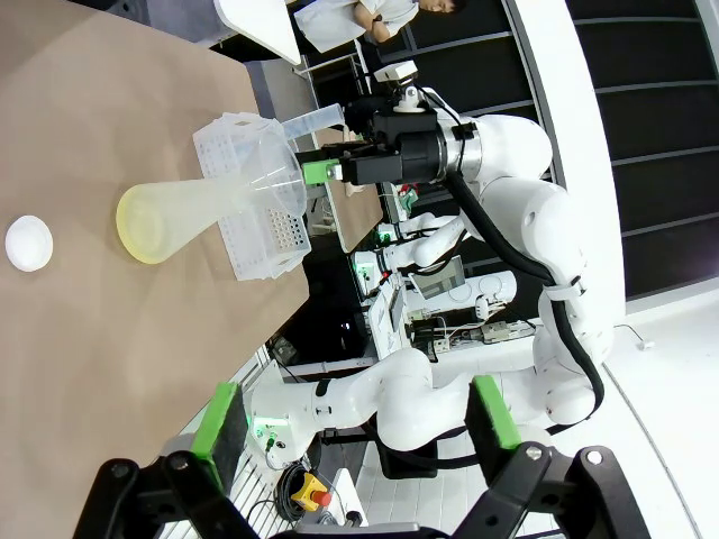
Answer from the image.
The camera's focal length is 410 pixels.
From where the picture was taken, pixel [463, 354] is about 16 feet away.
Of pixel [402, 498] and pixel [118, 164], the camera is closer to pixel [118, 164].
Straight-line distance, pixel [479, 371] to the liquid located at [137, 225]: 14 feet.
Measured in 3D, the distance from pixel [118, 164] to pixel [167, 410] is 1 foot.
Between the liquid located at [137, 225] and pixel [356, 277], the one that comes first in depth is the liquid located at [137, 225].
The distance separating pixel [598, 437] and pixel [402, 498] is roughly 5 feet.
Of pixel [479, 371] and pixel [167, 410], the shallower in depth is pixel [167, 410].
